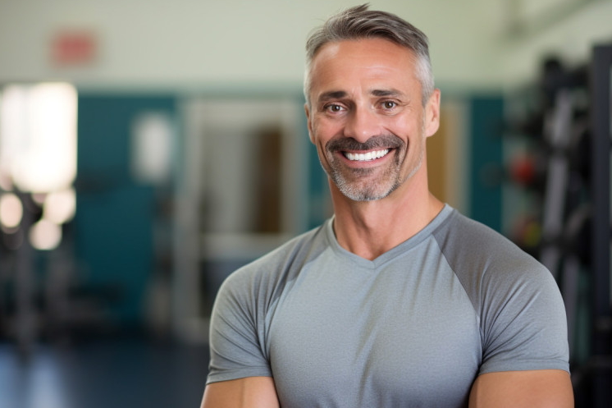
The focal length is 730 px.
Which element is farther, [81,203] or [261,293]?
[81,203]

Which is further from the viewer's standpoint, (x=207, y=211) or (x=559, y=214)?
(x=207, y=211)

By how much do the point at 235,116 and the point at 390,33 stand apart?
498cm

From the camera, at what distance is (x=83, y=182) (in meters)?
6.10

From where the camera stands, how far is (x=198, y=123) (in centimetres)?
622

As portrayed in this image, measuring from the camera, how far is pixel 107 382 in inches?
176

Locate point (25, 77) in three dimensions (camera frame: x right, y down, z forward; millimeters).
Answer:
(-2374, -1070, 6199)

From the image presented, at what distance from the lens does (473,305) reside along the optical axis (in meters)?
1.19

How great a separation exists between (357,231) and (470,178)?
497 cm

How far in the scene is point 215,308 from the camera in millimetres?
1395

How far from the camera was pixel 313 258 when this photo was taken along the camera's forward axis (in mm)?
1354

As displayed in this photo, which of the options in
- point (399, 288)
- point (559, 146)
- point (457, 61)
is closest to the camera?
point (399, 288)

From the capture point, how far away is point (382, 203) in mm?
1307

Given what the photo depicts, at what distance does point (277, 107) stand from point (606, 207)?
394 cm

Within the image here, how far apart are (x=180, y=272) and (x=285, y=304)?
16.8 ft

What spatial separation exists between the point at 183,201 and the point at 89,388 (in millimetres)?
2247

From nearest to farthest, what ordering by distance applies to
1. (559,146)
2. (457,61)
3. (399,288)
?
(399,288) < (559,146) < (457,61)

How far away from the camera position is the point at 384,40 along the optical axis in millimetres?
1262

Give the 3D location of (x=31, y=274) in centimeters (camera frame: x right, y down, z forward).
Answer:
(-229, 59, 611)

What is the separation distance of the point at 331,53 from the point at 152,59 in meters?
5.19

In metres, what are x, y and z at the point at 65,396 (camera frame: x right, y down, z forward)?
(-1.35, 1.08, 4.10)

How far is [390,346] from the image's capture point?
1.19 metres
